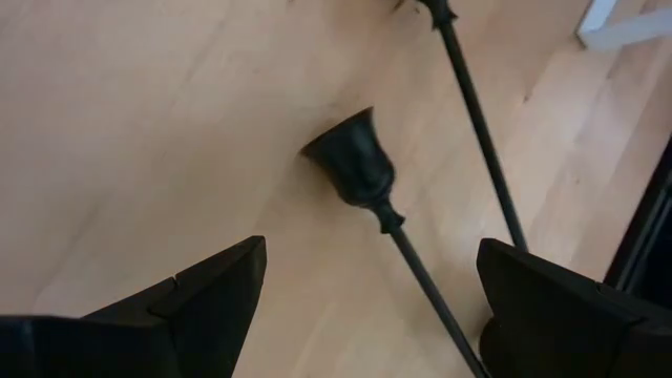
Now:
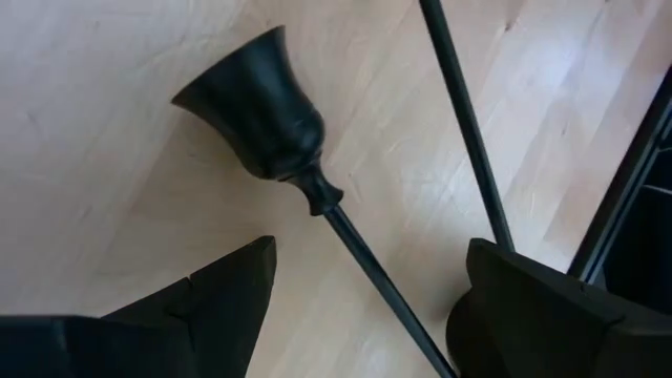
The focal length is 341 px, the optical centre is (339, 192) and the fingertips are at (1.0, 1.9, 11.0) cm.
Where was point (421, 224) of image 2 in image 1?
[458, 253]
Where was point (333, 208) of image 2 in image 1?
[396, 229]
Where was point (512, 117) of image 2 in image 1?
[533, 168]
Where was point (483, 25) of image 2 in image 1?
[506, 100]
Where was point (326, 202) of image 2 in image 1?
[392, 224]
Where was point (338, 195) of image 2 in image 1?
[401, 221]
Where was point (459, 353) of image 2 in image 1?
[490, 364]
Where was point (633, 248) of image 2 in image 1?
[655, 292]
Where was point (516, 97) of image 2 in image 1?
[534, 152]
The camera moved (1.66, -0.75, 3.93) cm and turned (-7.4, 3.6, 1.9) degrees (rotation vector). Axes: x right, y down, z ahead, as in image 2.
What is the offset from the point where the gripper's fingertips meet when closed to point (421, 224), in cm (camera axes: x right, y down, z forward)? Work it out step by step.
Same point in image 1: (458, 253)
Lens distortion: small
With the camera's turn undone = (458, 253) rotated by (7.4, -3.6, -1.9) degrees = (434, 204)
Shift in y = 204 - 224 = -20 px
Pixels from centre = 204 - 192 = 12 px
Depth = (focal length * move down - pixels from centre * move ahead) / shift = (341 * (-0.75) - 12 * 3.93) / (-20) = (-255.75 - 47.16) / (-20) = -302.91 / (-20) = 15.1 cm
Right of the camera = (x - centre x) * depth / focal length = (421 - 339) * 15.1 / 341 = 3.6 cm
Down from the camera = (y - centre y) * depth / focal length = (224 - 192) * 15.1 / 341 = 1.4 cm
Offset = (right, down, depth) - fingertips = (3.6, 1.4, 15.1) - (1.0, 1.9, 11.0) = (2.6, -0.5, 4.1) cm
Would the fingertips close on that exact spot? no
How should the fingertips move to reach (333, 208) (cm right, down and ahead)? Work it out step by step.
Same point in image 1: (396, 229)
Lens distortion: small
With the camera's turn undone = (396, 229) rotated by (7.4, -3.6, -1.9) degrees = (374, 183)
Shift in x = 374 - 333 = 41 px
Pixels from centre = 374 - 339 = 35 px
Depth = (focal length * move right - pixels from centre * move ahead) / shift = (341 * 1.66 - 35 * 3.93) / 41 = (566.06 - 137.55) / 41 = 428.51 / 41 = 10.5 cm
Right of the camera = (x - centre x) * depth / focal length = (333 - 339) * 10.5 / 341 = -0.2 cm
Down from the camera = (y - centre y) * depth / focal length = (208 - 192) * 10.5 / 341 = 0.5 cm
Offset = (right, down, depth) - fingertips = (-0.2, 0.5, 10.5) - (1.0, 1.9, 11.0) = (-1.2, -1.4, -0.5) cm
Would the fingertips close on that exact spot? maybe
